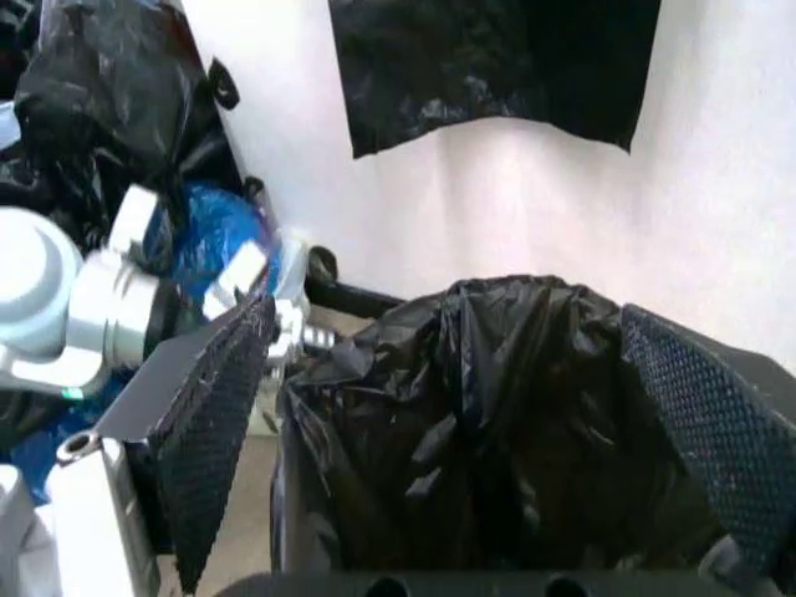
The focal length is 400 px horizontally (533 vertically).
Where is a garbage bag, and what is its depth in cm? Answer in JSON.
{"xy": [427, 65], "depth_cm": 42.0}
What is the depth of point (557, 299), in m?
0.298
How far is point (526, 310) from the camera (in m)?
0.307
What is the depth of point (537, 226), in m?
0.513
